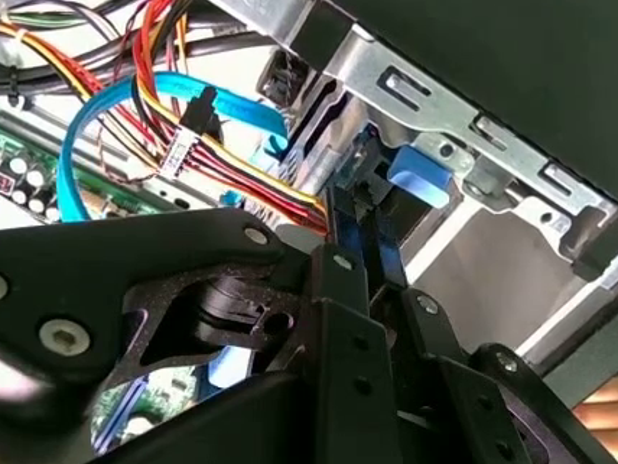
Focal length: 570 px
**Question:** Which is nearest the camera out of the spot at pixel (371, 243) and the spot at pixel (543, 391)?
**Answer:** The spot at pixel (543, 391) is the nearer one.

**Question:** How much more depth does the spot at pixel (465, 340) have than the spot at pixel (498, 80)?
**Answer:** 108 millimeters farther.

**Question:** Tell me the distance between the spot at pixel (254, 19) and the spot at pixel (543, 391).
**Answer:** Somewhere around 97 millimeters.

